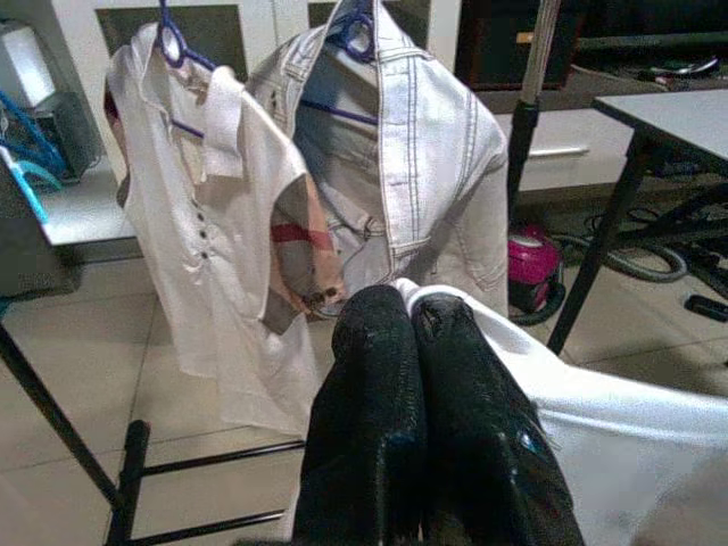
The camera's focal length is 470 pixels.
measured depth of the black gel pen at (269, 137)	can't see any black gel pen
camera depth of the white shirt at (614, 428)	0.097m
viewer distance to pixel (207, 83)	0.425m
